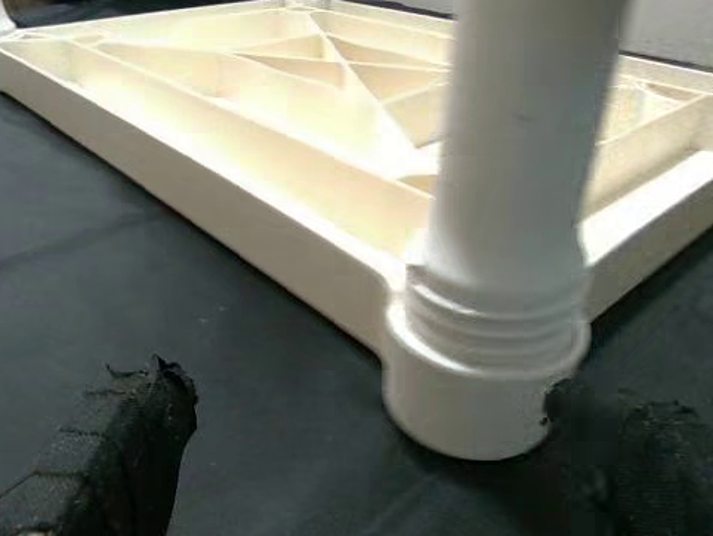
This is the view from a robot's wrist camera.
* **3D distance between the point at (185, 382) and the point at (287, 455):** 7 cm.
* **3D distance between the point at (67, 330) and the point at (9, 212):** 11 cm.
* **3D distance between the point at (169, 335) and the point at (269, 360):** 4 cm.
